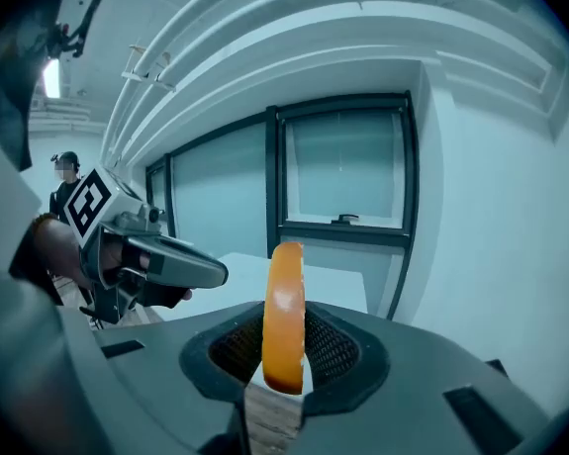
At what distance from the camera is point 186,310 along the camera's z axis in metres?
0.43

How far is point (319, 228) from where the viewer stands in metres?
0.94

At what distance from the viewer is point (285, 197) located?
3.430ft

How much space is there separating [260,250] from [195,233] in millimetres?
976

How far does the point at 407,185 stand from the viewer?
0.68 m

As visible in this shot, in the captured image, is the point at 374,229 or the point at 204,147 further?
the point at 204,147

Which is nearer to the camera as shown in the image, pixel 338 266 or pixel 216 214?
pixel 338 266

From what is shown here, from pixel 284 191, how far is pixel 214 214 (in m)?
0.81

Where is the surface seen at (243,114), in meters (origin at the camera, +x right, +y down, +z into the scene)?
(-0.315, -0.881, 0.988)

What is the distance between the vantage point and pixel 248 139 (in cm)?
110.2

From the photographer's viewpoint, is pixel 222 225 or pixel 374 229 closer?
pixel 374 229

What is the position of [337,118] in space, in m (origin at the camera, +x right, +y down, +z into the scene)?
(0.338, -0.702, 0.807)

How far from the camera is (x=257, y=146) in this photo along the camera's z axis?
107.9 cm

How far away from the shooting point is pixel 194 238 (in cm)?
168.3

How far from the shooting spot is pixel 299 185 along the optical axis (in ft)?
3.32

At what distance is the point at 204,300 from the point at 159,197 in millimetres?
2422

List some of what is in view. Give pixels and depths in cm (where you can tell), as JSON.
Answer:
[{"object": "slice", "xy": [285, 313], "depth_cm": 7.5}, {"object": "person", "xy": [66, 185]}]

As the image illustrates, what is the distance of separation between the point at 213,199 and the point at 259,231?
62.6 centimetres
